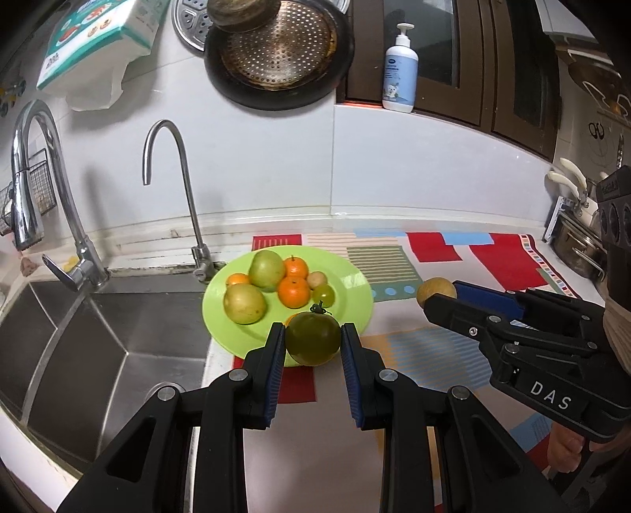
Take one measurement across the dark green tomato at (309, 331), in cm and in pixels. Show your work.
Actual size ~ 2.7 cm
Endpoints: (299, 313), (326, 361)
Size in pixels = sqrt((326 - 299)**2 + (361 - 313)**2) = 55 px
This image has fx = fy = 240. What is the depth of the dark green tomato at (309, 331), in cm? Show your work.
Distance from the camera = focal length * actual size / size in pixels = 240 * 2.7 / 55 = 11.8 cm
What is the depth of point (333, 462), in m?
0.156
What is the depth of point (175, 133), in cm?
22.6
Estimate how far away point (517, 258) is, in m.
0.411
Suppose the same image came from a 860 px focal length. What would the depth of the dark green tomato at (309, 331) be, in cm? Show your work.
Distance from the camera = focal length * actual size / size in pixels = 860 * 2.7 / 55 = 42.2 cm
